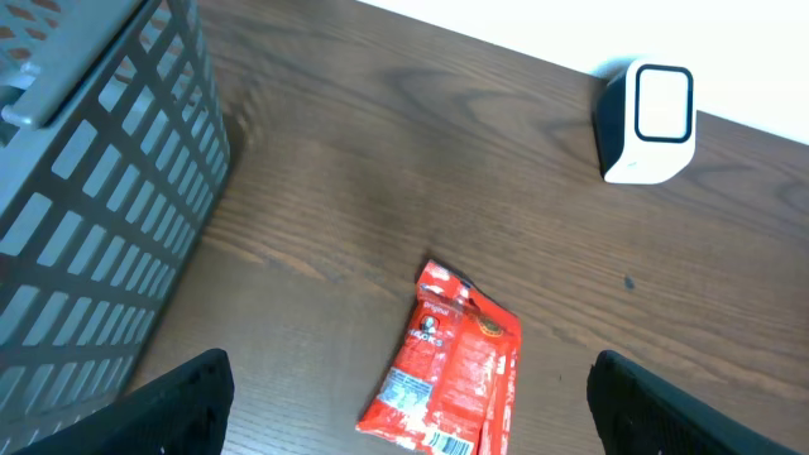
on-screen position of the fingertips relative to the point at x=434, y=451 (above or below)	above
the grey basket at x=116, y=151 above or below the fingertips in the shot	above
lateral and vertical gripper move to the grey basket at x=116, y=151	0.15m left / 0.02m up
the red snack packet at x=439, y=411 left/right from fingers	0.03m right
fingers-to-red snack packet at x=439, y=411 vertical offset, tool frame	0.23m down
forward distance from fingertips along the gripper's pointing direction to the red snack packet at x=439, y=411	0.18m
